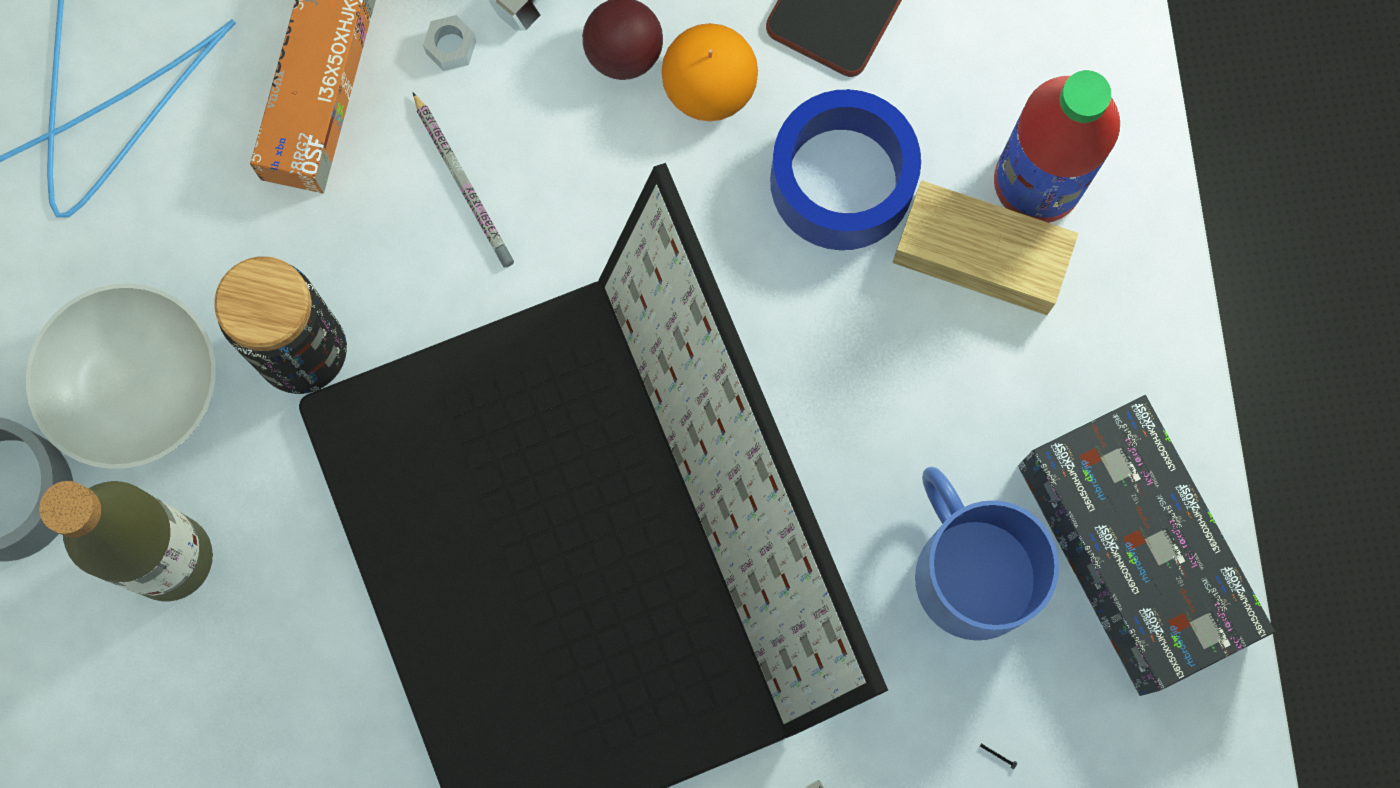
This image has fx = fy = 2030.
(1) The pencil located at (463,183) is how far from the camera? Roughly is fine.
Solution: About 1.4 metres
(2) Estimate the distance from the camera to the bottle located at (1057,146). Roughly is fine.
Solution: About 1.3 metres
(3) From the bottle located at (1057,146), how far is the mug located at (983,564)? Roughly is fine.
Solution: About 0.3 metres
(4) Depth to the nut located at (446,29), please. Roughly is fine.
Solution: About 1.4 metres
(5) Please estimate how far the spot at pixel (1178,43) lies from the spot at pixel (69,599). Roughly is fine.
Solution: About 1.3 metres
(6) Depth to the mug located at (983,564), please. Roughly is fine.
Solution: About 1.4 metres
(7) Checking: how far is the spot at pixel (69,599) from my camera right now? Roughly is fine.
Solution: About 1.4 metres
